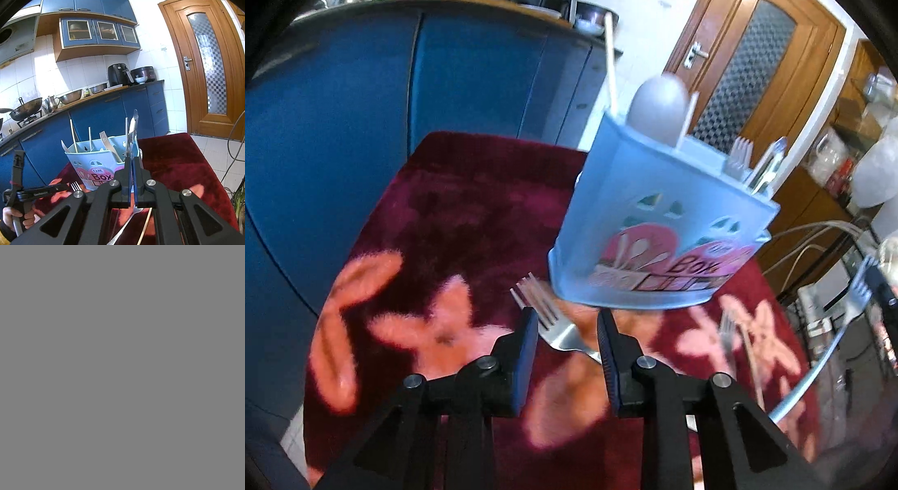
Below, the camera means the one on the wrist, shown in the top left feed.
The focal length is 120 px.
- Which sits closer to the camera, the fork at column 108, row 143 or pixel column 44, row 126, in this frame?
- the fork at column 108, row 143
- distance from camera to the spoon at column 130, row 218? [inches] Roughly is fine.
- 7 inches
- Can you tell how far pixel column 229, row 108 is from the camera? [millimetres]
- 905 millimetres
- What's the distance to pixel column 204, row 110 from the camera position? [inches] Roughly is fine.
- 46 inches
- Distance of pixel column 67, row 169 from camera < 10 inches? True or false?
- false
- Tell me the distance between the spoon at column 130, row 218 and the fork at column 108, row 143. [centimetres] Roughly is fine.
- 19 centimetres
